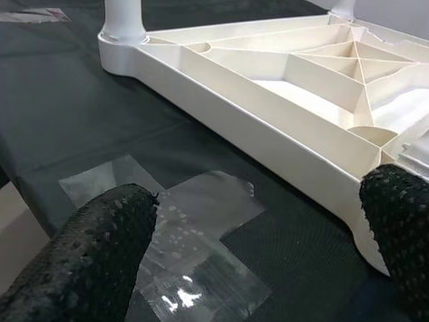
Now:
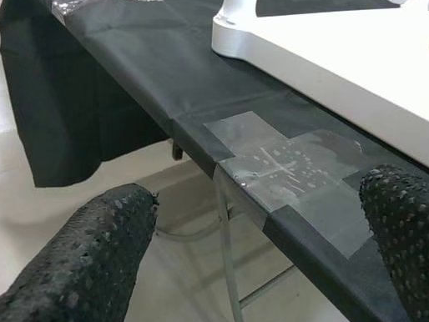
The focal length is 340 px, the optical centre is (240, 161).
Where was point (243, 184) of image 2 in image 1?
hidden
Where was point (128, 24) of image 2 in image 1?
[4, 52]
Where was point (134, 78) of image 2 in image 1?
out of view
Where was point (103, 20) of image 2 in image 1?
out of view
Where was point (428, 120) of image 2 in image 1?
[324, 155]
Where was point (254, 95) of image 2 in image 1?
[137, 132]
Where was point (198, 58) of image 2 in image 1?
[81, 90]
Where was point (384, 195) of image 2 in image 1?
on the gripper
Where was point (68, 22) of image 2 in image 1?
out of view
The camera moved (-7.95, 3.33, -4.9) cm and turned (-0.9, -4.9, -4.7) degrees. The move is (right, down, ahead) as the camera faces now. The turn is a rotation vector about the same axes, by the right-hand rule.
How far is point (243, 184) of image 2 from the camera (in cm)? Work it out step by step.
In image 1: hidden, so can't triangulate
Depth ≈ 25.5 cm
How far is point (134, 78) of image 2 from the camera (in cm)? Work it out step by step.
In image 1: out of view, so can't triangulate
Depth ≈ 36.4 cm
